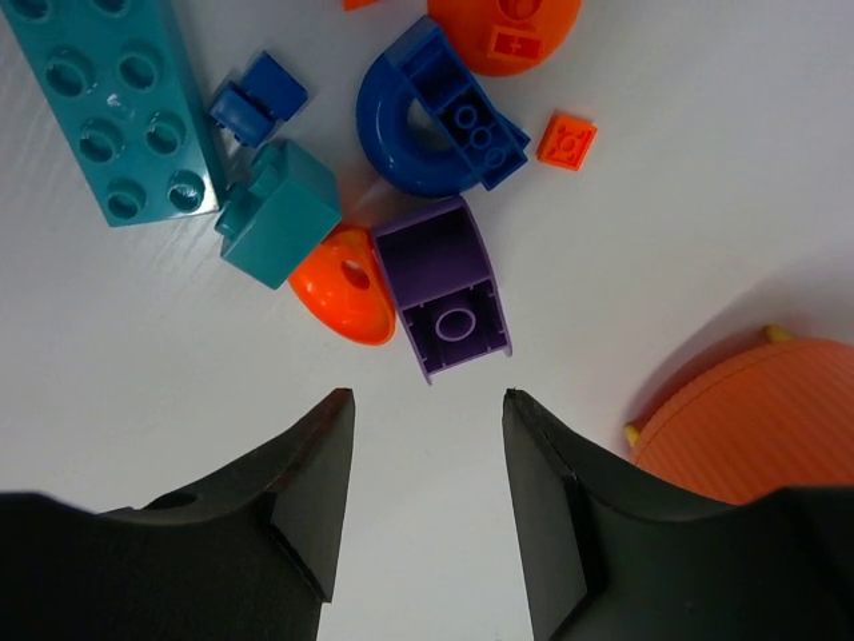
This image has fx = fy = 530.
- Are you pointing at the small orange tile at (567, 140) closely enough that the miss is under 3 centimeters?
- Nope.
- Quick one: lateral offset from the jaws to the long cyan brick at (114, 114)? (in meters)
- Left by 0.077 meters.
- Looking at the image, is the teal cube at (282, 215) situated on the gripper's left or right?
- Left.
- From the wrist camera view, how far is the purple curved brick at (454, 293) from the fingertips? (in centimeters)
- Around 3.8 centimeters.
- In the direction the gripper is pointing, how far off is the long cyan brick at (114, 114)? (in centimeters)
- Around 4.4 centimeters.
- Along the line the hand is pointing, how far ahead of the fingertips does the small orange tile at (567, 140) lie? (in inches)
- Around 3.3 inches.
